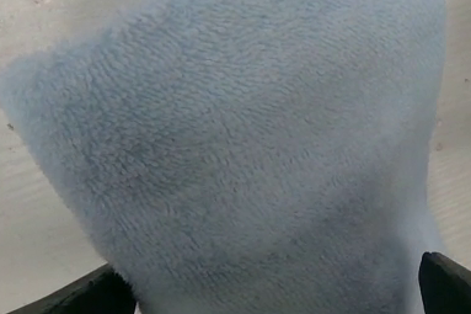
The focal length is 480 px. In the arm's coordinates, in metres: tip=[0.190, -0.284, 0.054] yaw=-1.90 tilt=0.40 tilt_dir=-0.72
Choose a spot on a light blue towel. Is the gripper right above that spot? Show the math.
Light blue towel: at (231, 139)
Going straight down, the gripper lands at: (280, 260)
Offset right in the image: about -0.012 m
Offset up in the image: about 0.041 m
Image right, in the arm's axes = (cos(yaw), sin(yaw)) = (cos(-1.90), sin(-1.90)) = (-0.323, -0.946)
Image up, in the arm's axes = (-sin(yaw), cos(yaw)) = (0.946, -0.323)
Move = offset right * image right + offset up * image up = -0.012 * (-0.323, -0.946) + 0.041 * (0.946, -0.323) = (0.043, -0.002) m
Target = tip + move = (0.190, -0.284) + (0.043, -0.002) = (0.233, -0.286) m
Length of the move = sqrt(0.043^2 + (-0.002)^2) = 0.043 m
Lined up (within 0.02 m)? 0.043 >= 0.02, so no
